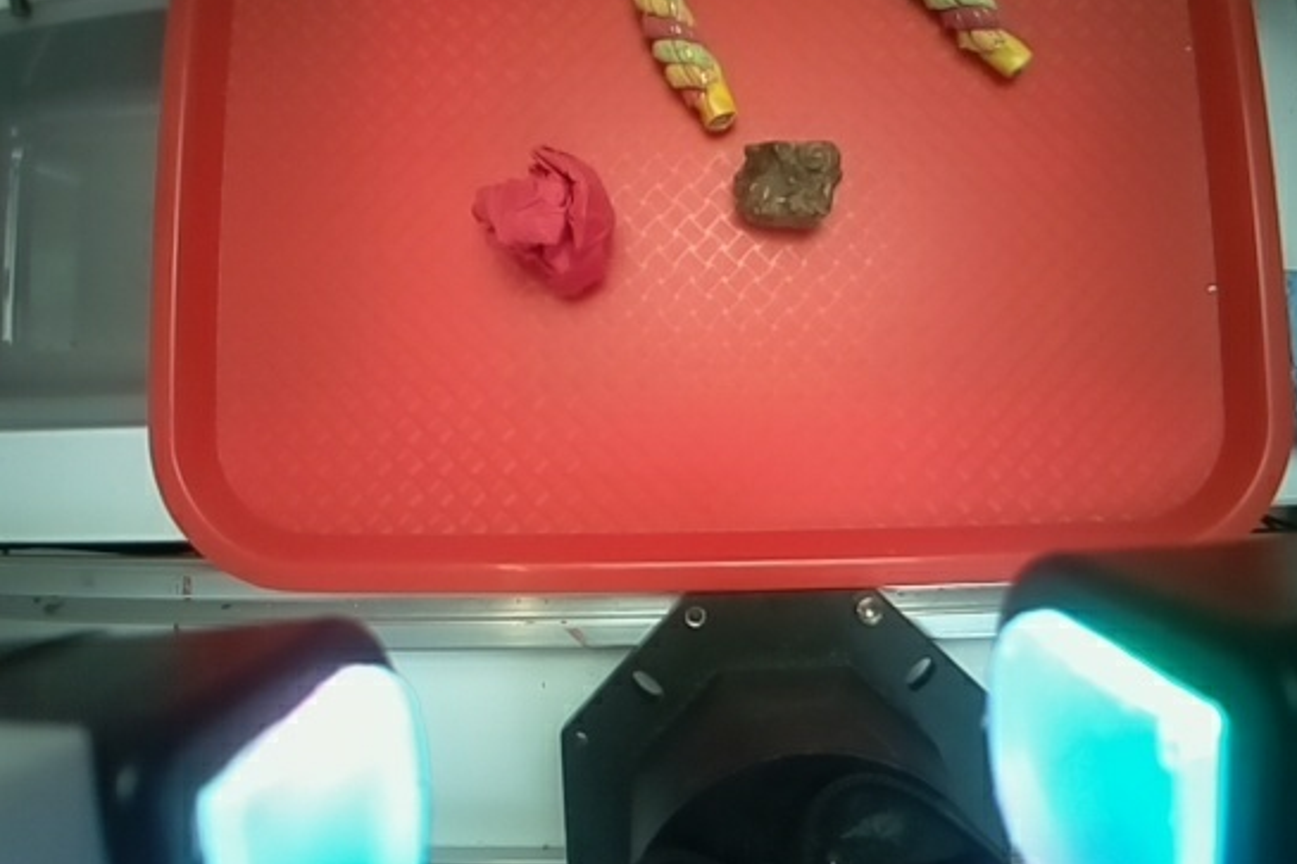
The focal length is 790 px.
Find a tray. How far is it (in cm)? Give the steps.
Pixel: (1064, 453)
Endpoints: (158, 201), (1274, 201)
Span in the image = 1274 - 158 = 1116 px
Real span ≈ 39.8 cm
Depth = focal length * real span / span in the image = 790 * 39.8 / 1116 = 28.2 cm
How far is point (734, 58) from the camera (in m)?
0.283
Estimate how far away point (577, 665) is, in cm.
27.6
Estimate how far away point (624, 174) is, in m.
0.281
